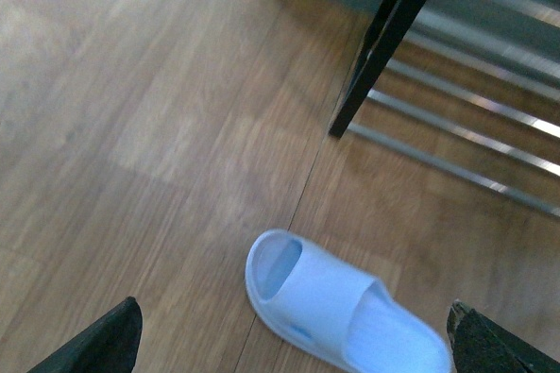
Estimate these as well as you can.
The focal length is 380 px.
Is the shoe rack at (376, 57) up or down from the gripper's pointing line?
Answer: Shift up.
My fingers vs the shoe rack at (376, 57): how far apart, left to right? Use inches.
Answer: It comes to 4.4in right.
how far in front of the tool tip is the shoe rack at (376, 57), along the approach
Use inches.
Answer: Roughly 13.3in ahead of the tips.
